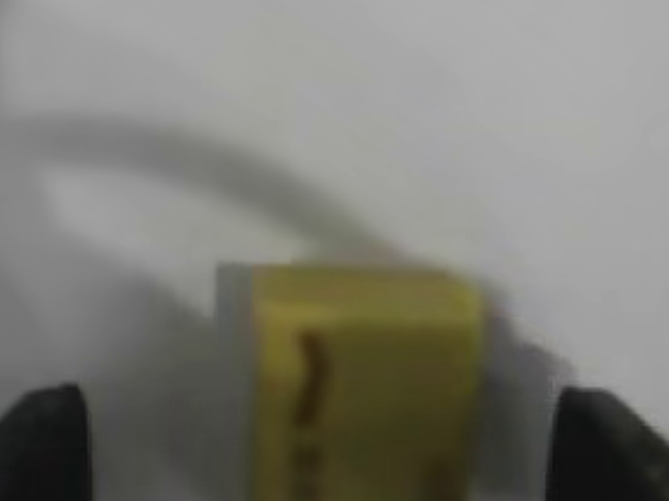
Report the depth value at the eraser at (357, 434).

roughly 113 mm

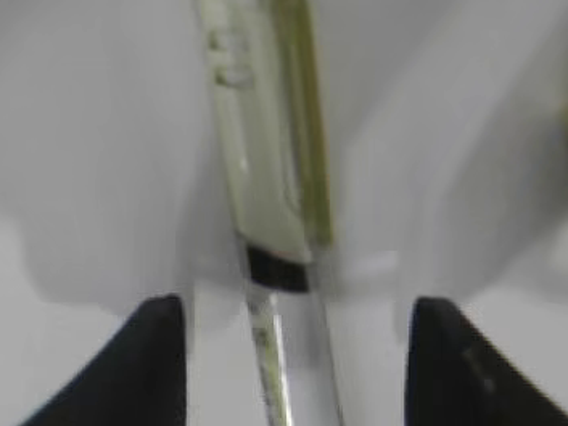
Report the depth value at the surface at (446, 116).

roughly 118 mm

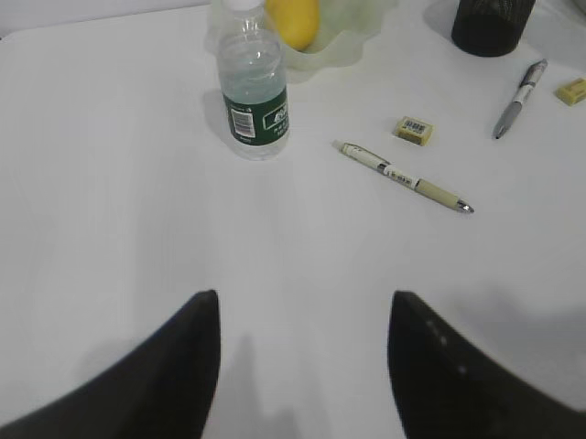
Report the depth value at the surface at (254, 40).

roughly 361 mm

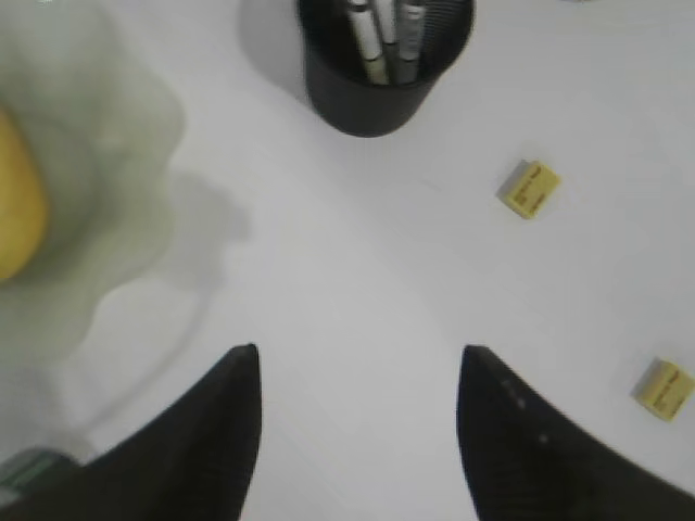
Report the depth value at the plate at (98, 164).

roughly 327 mm

